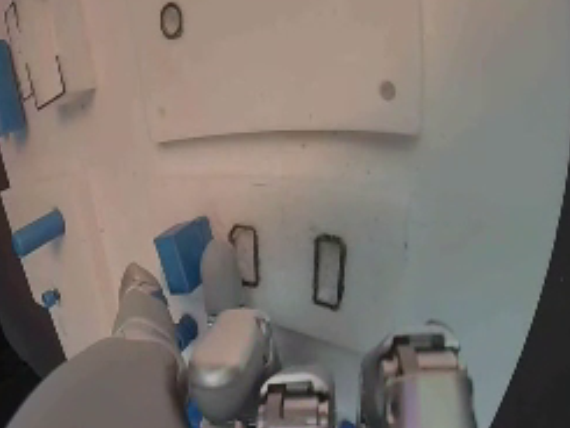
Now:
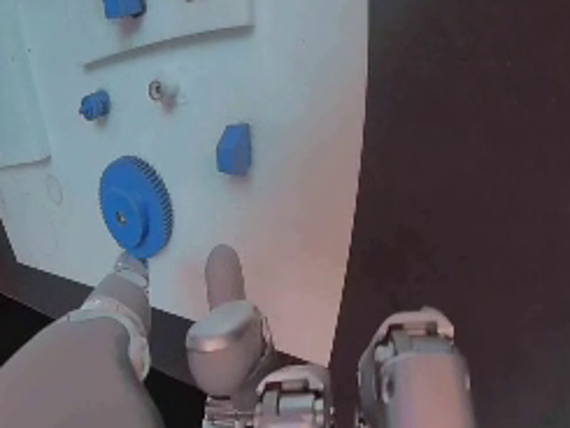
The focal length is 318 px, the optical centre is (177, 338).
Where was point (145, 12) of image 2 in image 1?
[257, 279]
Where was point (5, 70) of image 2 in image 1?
[74, 245]
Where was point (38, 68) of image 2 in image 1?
[113, 252]
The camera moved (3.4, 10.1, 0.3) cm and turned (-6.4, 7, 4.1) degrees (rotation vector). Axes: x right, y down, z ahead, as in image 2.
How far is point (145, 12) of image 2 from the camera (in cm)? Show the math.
Same point in image 1: (257, 279)
Lens distortion: too large to triangulate
Depth: about 13.6 cm
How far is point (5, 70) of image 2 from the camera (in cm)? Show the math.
Same point in image 1: (74, 245)
Lens distortion: too large to triangulate
Depth: about 20.1 cm
